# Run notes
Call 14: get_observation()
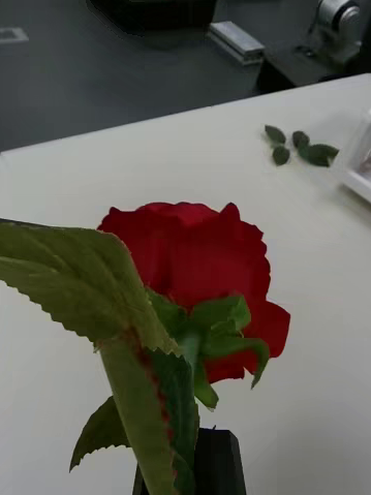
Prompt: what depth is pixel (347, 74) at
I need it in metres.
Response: 2.11 m or so.

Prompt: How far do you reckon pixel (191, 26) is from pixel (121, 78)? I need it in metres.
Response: Estimated: 0.87 m.

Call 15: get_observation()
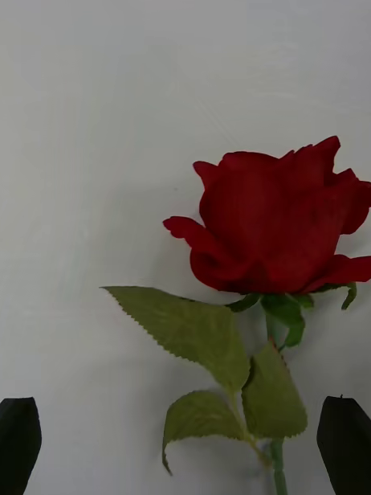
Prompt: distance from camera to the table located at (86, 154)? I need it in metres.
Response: That's 0.18 m.

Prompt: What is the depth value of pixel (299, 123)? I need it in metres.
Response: Roughly 0.19 m from the viewpoint.

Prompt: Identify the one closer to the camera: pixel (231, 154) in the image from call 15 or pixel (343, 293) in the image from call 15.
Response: Should be pixel (231, 154) in the image from call 15.

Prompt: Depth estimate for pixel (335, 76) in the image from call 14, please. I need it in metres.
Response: That's 2.21 m.

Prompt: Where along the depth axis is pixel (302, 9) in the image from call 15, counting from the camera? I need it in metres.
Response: It's roughly 0.20 m from the lens.

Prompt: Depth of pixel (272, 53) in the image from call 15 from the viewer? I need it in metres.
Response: Pixel (272, 53) in the image from call 15 sits about 0.19 m away.

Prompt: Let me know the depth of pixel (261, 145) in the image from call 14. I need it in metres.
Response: 0.67 m from the camera.

